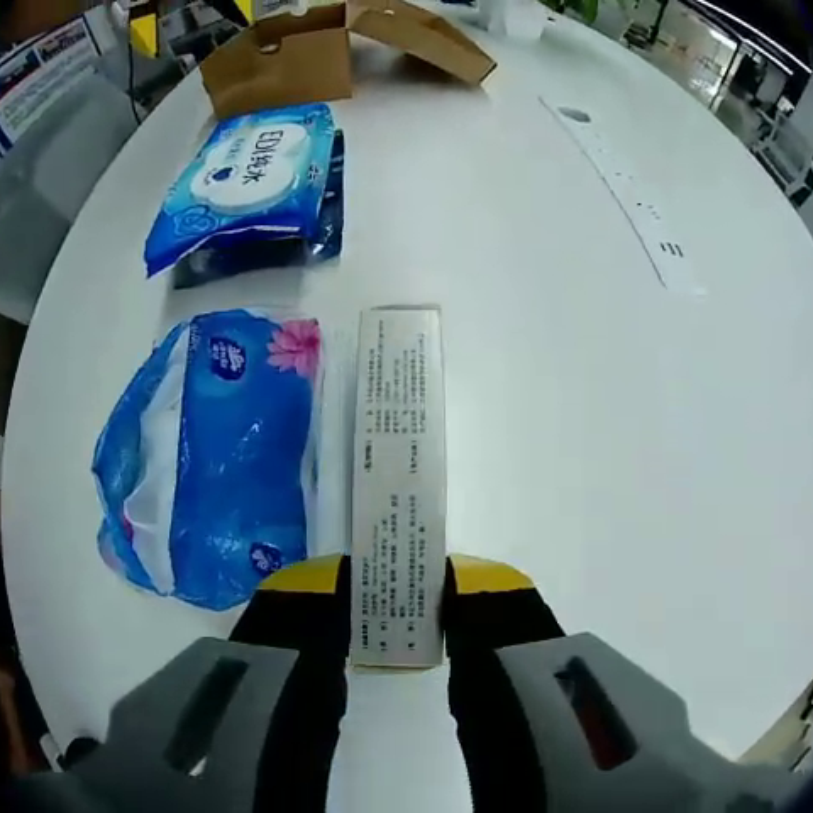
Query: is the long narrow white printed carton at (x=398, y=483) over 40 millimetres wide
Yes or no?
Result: No.
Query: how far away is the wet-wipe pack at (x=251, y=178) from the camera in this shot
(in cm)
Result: The camera is 17.4 centimetres from the wet-wipe pack at (x=251, y=178).
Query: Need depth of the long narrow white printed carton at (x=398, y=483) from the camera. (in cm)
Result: I'd estimate 9.8 centimetres.
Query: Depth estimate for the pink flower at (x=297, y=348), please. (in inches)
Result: It's 5.8 inches away.
